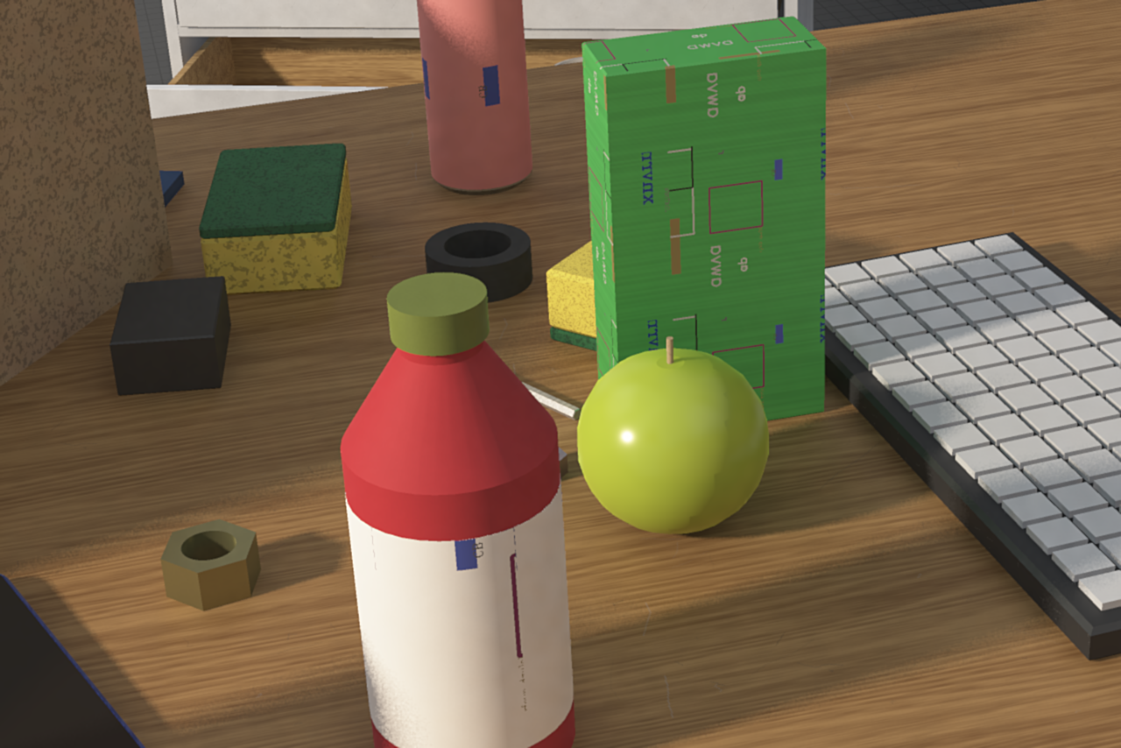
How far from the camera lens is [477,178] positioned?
1.129 meters

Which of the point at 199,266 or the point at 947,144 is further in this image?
the point at 947,144

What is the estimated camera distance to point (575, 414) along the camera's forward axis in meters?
0.922

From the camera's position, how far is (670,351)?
81.8cm

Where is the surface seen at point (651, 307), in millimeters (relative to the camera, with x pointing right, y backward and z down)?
(36, -877, -26)

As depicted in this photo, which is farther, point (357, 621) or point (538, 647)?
point (357, 621)

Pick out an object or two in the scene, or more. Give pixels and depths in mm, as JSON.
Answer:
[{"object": "bottle", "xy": [458, 536], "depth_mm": 661}, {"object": "keyboard", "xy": [997, 409], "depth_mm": 879}]

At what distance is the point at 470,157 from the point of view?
3.686 ft

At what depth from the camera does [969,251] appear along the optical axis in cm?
100.9

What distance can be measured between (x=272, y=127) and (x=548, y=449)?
608 millimetres

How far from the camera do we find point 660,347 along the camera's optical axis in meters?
0.886

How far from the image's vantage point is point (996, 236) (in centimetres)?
102.1

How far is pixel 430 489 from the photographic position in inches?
25.78

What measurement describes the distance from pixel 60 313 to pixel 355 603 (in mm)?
273

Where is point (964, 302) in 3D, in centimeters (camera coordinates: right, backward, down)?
(17.7, -96.6, -3.1)

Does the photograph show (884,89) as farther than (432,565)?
Yes

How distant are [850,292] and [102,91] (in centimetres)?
35.2

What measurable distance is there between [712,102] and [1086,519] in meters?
0.210
